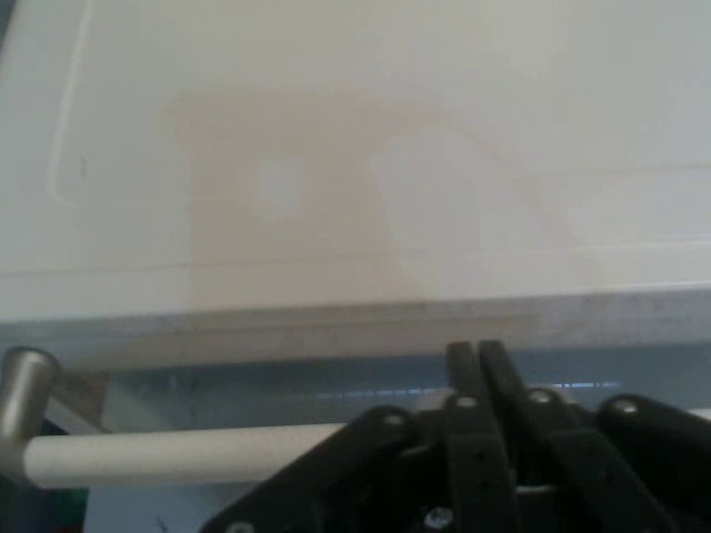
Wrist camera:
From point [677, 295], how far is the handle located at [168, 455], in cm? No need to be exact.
approx 18cm
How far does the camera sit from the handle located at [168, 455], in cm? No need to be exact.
I'd say 23cm.
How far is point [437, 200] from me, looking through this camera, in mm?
That's 247mm.
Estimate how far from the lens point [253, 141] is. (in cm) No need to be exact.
26cm or so.
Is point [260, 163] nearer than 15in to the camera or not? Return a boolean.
true
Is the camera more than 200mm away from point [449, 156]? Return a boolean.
true
